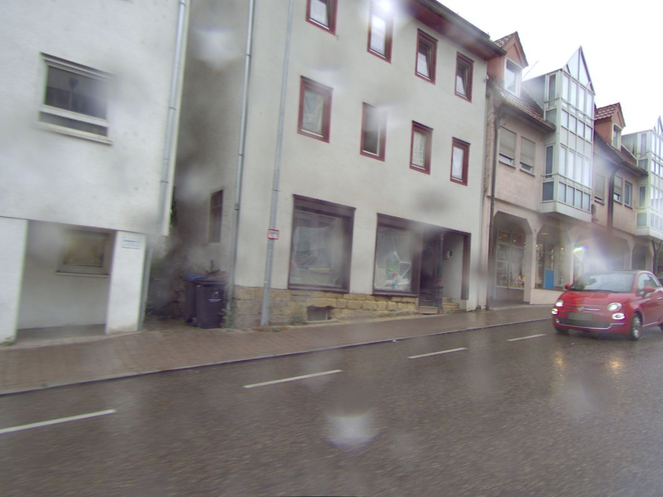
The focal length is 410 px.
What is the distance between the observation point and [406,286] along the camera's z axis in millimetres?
12265

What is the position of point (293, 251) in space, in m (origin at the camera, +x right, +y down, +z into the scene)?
(-0.89, 0.07, 9.45)

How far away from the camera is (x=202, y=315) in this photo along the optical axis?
867 centimetres

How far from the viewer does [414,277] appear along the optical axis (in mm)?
12221

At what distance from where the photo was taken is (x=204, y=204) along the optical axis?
10685 millimetres

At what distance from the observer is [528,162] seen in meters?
16.1

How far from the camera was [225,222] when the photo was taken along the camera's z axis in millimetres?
9631

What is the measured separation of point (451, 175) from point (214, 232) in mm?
7696

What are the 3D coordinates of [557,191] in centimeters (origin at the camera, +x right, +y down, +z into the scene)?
(891, -214, 1638)

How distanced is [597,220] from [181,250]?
744 inches

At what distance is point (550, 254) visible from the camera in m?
21.9

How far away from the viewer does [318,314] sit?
10.4 meters

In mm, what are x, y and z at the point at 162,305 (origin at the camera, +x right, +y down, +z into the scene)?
(-5283, 1714, 12595)

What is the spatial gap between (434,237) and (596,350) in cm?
528

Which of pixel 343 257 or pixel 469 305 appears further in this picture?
pixel 469 305

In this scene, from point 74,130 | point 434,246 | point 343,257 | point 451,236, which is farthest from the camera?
point 451,236

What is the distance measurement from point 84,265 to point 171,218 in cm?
430

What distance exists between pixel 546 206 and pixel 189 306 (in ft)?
45.1

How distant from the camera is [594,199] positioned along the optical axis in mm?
19623

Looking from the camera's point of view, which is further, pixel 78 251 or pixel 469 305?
pixel 469 305

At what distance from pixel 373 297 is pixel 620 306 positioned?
5.62 metres

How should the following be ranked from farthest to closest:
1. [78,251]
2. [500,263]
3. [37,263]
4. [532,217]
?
[500,263], [532,217], [78,251], [37,263]

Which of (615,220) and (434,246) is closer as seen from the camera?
(434,246)
